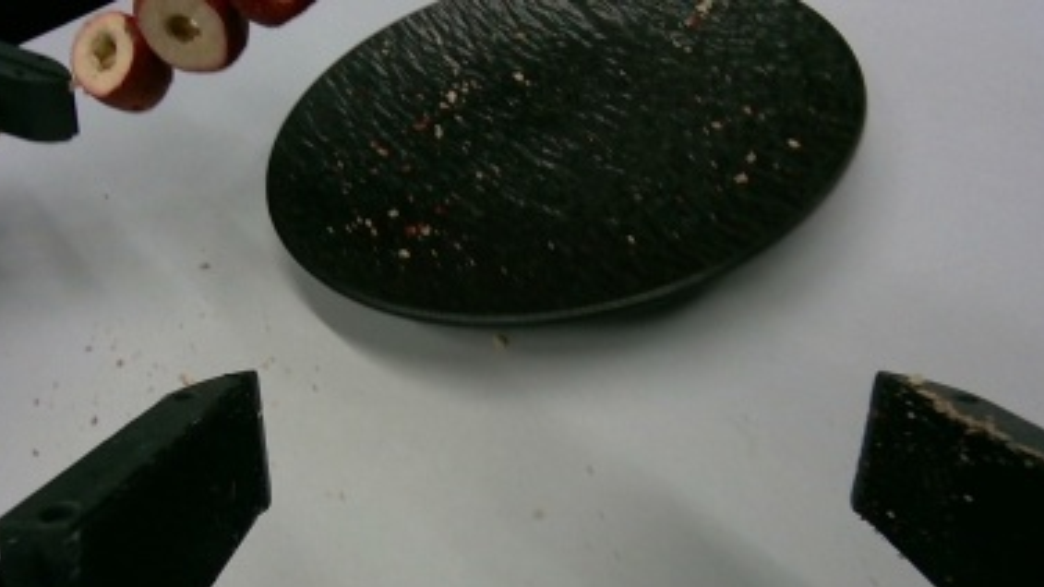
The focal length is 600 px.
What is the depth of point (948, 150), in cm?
19.4
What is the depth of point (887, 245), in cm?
17.6
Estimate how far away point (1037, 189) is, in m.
0.177
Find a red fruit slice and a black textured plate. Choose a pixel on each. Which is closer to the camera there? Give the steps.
Red fruit slice: pixel (123, 76), depth ≈ 18.4 cm
Black textured plate: pixel (546, 156), depth ≈ 21.6 cm
Depths: 18.4 < 21.6
Closer to the camera: red fruit slice
